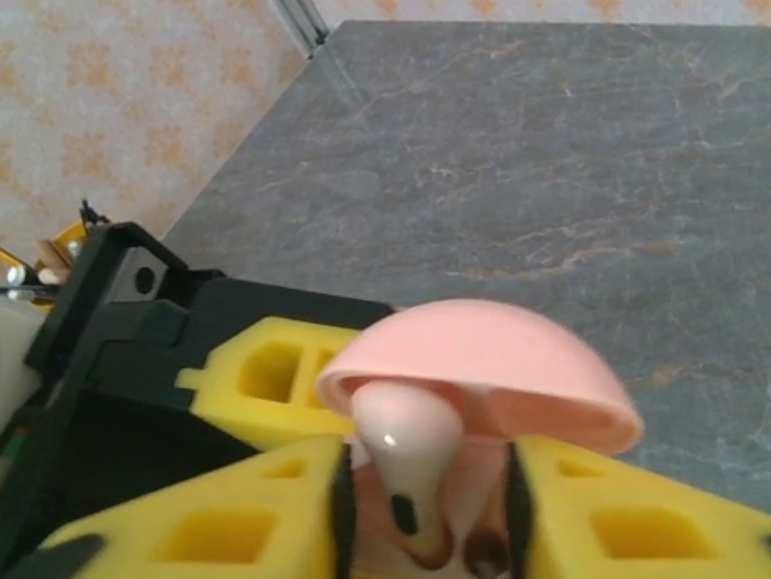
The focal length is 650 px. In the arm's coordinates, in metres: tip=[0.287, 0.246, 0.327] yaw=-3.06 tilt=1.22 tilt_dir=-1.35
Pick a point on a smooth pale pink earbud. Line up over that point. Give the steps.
Smooth pale pink earbud: at (412, 430)
Spot straight below the gripper: (433, 465)
Gap right in the image ≈ -0.001 m
Gap up in the image ≈ 0.003 m
Image right, in the arm's axes = (cos(yaw), sin(yaw)) = (cos(-3.06), sin(-3.06)) = (-0.997, -0.082)
Image up, in the arm's axes = (-sin(yaw), cos(yaw)) = (0.082, -0.997)
Move = gap right × image right + gap up × image up = -0.001 × (-0.997, -0.082) + 0.003 × (0.082, -0.997) = (0.001, -0.003) m
New position = tip + move = (0.287, 0.246) + (0.001, -0.003) = (0.288, 0.243) m
Length of the move = √(0.001² + (-0.003)²) = 0.003 m
Lined up before the move (within 0.02 m)? 0.003 < 0.02, so yes
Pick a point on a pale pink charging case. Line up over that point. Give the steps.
Pale pink charging case: at (514, 372)
Spot straight below the gripper: (433, 465)
Gap right in the image ≈ 0.015 m
Gap up in the image ≈ 0.008 m
Image right, in the arm's axes = (cos(yaw), sin(yaw)) = (cos(-3.06), sin(-3.06)) = (-0.997, -0.082)
Image up, in the arm's axes = (-sin(yaw), cos(yaw)) = (0.082, -0.997)
Move = gap right × image right + gap up × image up = 0.015 × (-0.997, -0.082) + 0.008 × (0.082, -0.997) = (-0.014, -0.009) m
New position = tip + move = (0.287, 0.246) + (-0.014, -0.009) = (0.273, 0.237) m
Length of the move = √((-0.014)² + (-0.009)²) = 0.017 m
Lined up before the move (within 0.02 m)? 0.017 < 0.02, so yes
